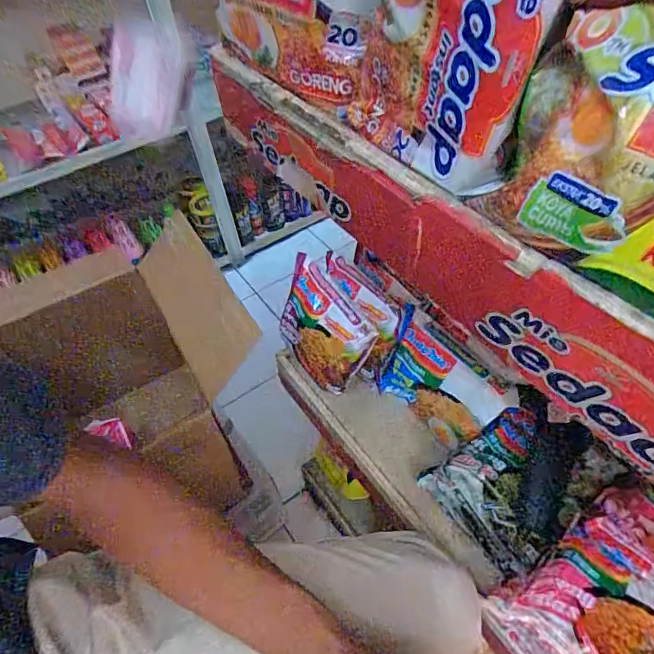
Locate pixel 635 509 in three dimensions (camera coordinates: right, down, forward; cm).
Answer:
(27.1, 16.0, 40.6)

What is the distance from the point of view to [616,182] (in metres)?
0.159

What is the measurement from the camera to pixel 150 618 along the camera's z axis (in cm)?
37.9

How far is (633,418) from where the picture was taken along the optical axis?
188 millimetres

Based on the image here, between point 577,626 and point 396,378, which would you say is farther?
point 396,378

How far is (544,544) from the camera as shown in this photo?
1.447 ft

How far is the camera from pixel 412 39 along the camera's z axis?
0.214 metres

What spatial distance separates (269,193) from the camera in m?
1.455

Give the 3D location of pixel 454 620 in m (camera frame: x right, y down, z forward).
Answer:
(0.110, 0.255, 0.401)

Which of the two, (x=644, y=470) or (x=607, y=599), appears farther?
(x=607, y=599)

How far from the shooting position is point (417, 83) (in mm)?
225

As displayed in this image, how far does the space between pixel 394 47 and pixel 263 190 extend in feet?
4.177

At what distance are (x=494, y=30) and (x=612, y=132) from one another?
0.067 metres

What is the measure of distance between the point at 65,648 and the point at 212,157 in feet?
4.038

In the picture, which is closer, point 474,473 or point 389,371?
point 474,473

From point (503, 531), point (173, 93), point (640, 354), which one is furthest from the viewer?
point (173, 93)

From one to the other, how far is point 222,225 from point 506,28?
1376 mm

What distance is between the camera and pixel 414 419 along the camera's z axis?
0.571 m

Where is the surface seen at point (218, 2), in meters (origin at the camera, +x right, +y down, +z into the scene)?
(-0.074, -0.223, 0.317)

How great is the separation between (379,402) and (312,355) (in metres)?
0.108

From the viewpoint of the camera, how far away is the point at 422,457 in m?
0.559

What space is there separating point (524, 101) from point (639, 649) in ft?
1.329

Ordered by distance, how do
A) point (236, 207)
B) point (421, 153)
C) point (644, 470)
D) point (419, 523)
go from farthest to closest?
point (236, 207), point (419, 523), point (421, 153), point (644, 470)
